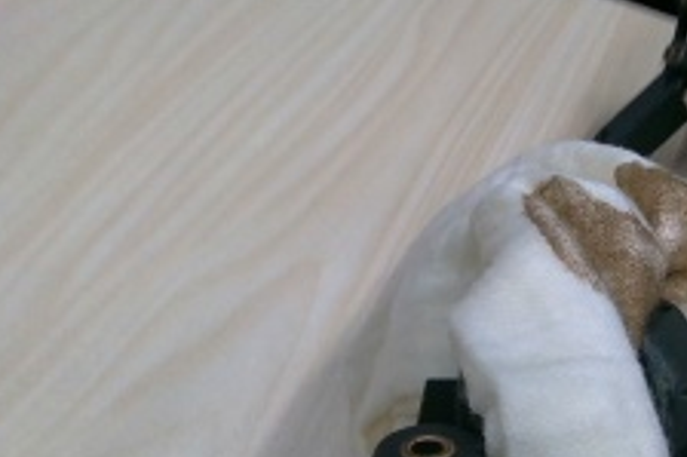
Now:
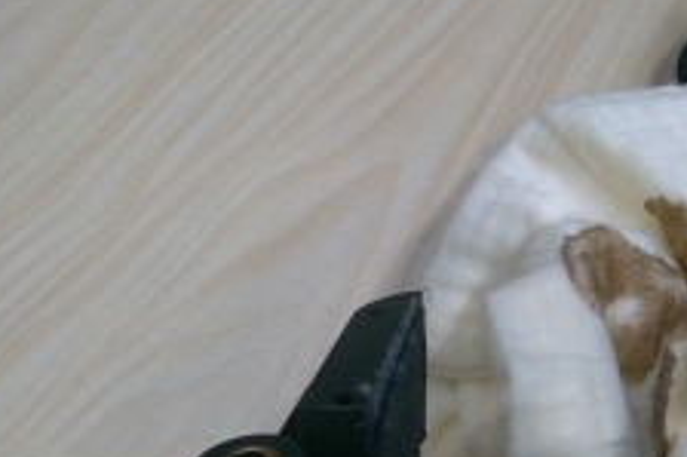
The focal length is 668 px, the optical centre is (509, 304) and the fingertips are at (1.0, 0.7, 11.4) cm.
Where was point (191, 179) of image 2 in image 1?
[109, 285]
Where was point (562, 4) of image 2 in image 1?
[483, 91]
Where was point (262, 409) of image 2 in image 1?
out of view
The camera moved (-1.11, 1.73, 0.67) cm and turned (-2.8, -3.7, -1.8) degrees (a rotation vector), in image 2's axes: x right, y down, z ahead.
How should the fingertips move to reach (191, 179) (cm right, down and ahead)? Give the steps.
In image 1: (109, 285)
Lens distortion: small
With the camera's turn undone = (109, 285) rotated by (2.8, 3.7, 1.8) degrees = (166, 242)
Shift in y = 242 - 179 = 63 px
Pixels from centre = 242 - 304 = -62 px
Depth = (focal length * move down - pixels from centre * move ahead) / shift = (668 * 1.73 - (-62) * 0.67) / 63 = (1155.64 - (-41.54)) / 63 = 1197.18 / 63 = 19.0 cm
Right of the camera = (x - centre x) * depth / focal length = (191 - 509) * 19.0 / 668 = -9.0 cm
Down from the camera = (y - centre y) * depth / focal length = (179 - 304) * 19.0 / 668 = -3.6 cm
Offset = (right, down, depth) - fingertips = (-9.0, -3.6, 19.0) - (1.0, 0.7, 11.4) = (-10.0, -4.3, 7.6) cm
Would closing now pinch that exact spot? no
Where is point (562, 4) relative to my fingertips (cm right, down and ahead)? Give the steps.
In image 1: (483, 91)
Lens distortion: small
With the camera's turn undone = (483, 91) rotated by (2.8, 3.7, 1.8) degrees = (533, 54)
Shift in y = 54 - 4 = 50 px
Pixels from centre = 54 - 304 = -250 px
Depth = (focal length * move down - pixels from centre * move ahead) / shift = (668 * 1.73 - (-250) * 0.67) / 50 = (1155.64 - (-167.5)) / 50 = 1323.14 / 50 = 26.5 cm
Right of the camera = (x - centre x) * depth / focal length = (562 - 509) * 26.5 / 668 = 2.1 cm
Down from the camera = (y - centre y) * depth / focal length = (4 - 304) * 26.5 / 668 = -11.9 cm
Offset = (right, down, depth) - fingertips = (2.1, -11.9, 26.5) - (1.0, 0.7, 11.4) = (1.1, -12.6, 15.1) cm
Would closing now pinch that exact spot? no
